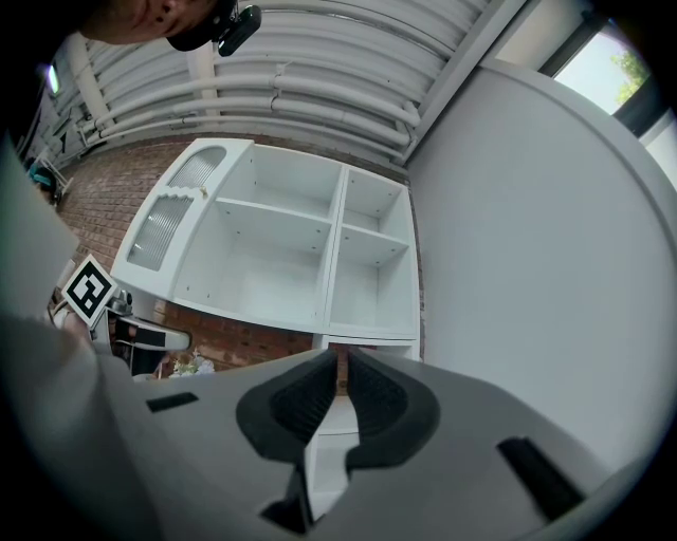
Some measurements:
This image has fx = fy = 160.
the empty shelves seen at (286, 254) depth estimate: 66.1cm.
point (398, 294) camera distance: 56.0cm.
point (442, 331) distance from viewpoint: 69.1cm.
